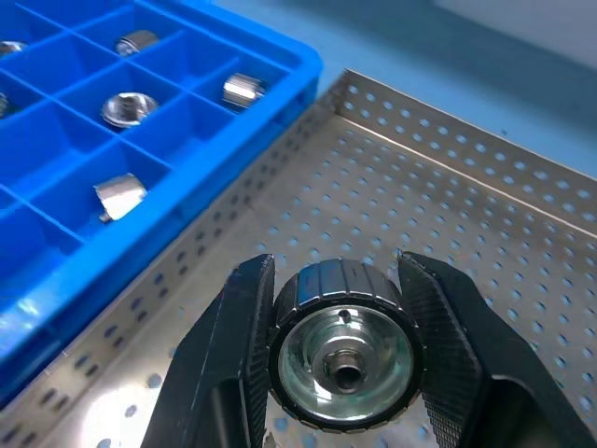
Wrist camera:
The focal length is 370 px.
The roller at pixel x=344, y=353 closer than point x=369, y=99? Yes.
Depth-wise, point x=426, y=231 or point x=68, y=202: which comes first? point x=68, y=202
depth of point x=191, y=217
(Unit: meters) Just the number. 0.194
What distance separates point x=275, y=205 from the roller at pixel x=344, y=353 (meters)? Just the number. 0.186
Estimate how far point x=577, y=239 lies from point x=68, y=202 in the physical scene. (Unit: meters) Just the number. 0.356
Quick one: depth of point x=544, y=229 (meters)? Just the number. 0.286
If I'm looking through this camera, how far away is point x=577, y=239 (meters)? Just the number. 0.281
